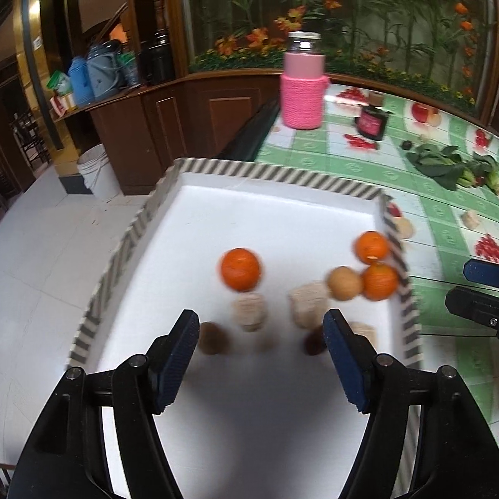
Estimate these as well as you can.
Question: Does the dark dried fruit located at 315,345 need to move down or up in the image so that it reaches the orange located at 238,267?
Answer: Up.

Question: Is the dark dried fruit located at 315,345 to the right of the orange located at 238,267 or to the left of it, in the image?
Answer: Right.

Question: For grasp planning: is the width of the orange located at 238,267 less than 7.1 centimetres? Reply YES or NO.
Answer: YES.

